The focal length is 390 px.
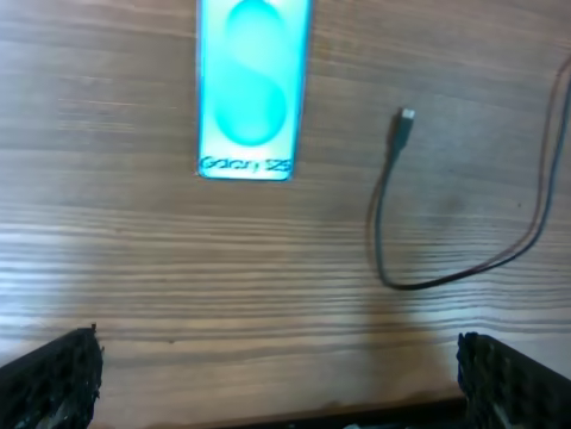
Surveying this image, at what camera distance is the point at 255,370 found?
364mm

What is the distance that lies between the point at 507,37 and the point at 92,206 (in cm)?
34.1

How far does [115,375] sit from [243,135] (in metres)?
0.236

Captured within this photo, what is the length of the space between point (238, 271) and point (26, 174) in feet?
0.546

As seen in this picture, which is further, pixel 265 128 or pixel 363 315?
pixel 363 315

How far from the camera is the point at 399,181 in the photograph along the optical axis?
0.324 meters

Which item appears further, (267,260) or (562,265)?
(562,265)

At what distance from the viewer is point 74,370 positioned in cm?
8.4

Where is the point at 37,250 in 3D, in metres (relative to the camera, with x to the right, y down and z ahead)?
(-0.180, 0.026, 0.279)

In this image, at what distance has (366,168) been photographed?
0.313 meters

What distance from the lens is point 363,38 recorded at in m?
0.275

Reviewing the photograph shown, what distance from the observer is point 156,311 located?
318mm

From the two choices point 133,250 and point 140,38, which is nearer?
point 140,38

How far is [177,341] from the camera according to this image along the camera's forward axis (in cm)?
33.3

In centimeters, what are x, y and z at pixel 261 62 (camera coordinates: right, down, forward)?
(-1.6, -10.2, 25.8)

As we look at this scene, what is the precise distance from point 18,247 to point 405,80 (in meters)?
0.310

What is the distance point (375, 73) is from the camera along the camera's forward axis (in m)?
0.286
